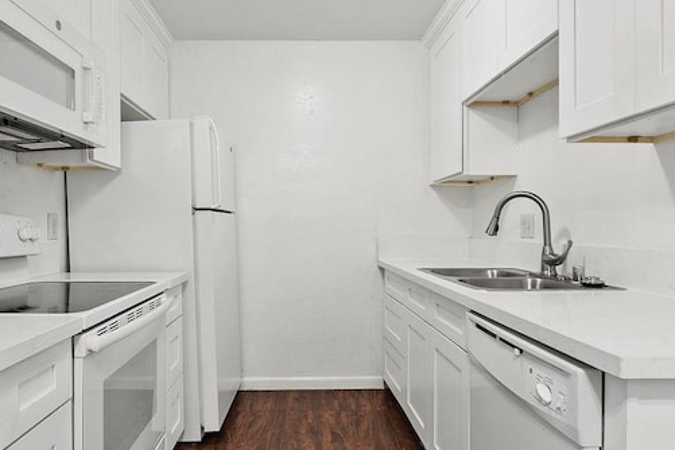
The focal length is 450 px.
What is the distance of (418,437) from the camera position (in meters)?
2.21

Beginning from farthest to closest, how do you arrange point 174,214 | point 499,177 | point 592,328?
point 499,177 → point 174,214 → point 592,328

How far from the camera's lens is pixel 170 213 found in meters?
2.14

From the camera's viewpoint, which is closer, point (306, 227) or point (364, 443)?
point (364, 443)

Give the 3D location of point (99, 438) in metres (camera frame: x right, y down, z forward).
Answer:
(-0.65, 0.58, 1.19)

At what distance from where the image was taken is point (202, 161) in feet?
7.11

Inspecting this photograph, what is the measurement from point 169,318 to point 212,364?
401 mm

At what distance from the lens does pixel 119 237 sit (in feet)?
7.06

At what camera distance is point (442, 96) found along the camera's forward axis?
2728 mm

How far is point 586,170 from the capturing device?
1.85m

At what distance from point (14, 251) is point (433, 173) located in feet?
7.49

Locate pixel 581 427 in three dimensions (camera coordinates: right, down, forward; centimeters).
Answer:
(45, 37, 85)

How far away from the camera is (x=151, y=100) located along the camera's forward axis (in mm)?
2514

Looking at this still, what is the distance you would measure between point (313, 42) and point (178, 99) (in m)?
0.96

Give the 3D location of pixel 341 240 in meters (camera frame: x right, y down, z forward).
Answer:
(0.02, 0.10, 2.98)

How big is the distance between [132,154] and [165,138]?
177 millimetres

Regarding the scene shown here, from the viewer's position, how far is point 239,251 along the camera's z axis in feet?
9.57

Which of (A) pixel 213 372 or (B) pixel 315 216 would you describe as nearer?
(A) pixel 213 372

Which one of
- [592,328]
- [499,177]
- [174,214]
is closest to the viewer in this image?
[592,328]

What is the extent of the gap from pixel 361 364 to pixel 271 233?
105cm

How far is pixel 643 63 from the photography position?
1.13 metres

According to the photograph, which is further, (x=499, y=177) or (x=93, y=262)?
(x=499, y=177)

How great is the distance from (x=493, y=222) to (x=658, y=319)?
40.7 inches
